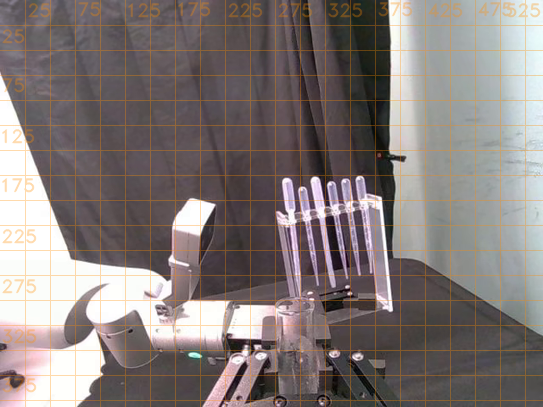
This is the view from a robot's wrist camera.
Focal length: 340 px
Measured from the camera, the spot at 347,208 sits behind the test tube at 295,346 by 369 mm.
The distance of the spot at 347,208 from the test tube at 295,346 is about 388 mm.
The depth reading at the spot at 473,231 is 949 mm.
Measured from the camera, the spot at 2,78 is 1165 mm away.
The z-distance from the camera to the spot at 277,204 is 1198 mm.
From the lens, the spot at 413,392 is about 377 mm away.
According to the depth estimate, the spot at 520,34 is 681 mm from the camera.
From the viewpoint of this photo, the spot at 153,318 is 340 mm away.
